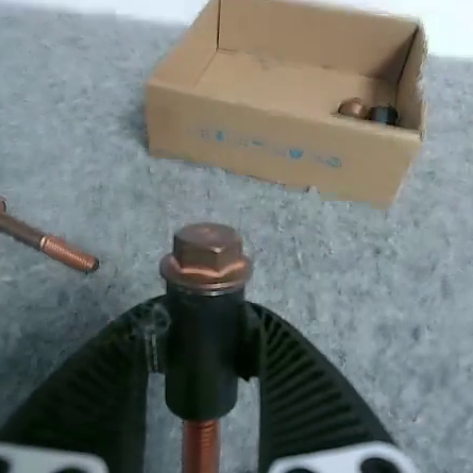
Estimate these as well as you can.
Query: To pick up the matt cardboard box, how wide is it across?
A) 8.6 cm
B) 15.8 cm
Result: B
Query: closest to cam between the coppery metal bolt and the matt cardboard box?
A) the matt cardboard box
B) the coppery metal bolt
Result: B
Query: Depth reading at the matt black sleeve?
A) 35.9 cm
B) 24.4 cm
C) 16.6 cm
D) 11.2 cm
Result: D
